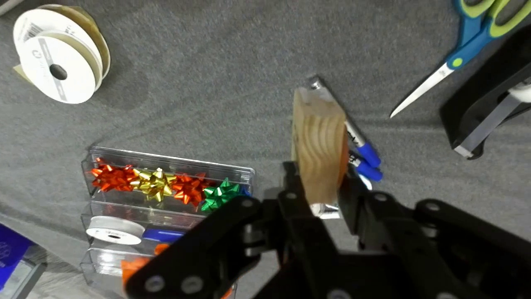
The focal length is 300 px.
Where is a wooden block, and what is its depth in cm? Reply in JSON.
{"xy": [320, 148], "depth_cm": 15.7}
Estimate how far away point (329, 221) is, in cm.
56.0
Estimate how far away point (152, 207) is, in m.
0.53
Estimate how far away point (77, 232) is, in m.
0.61
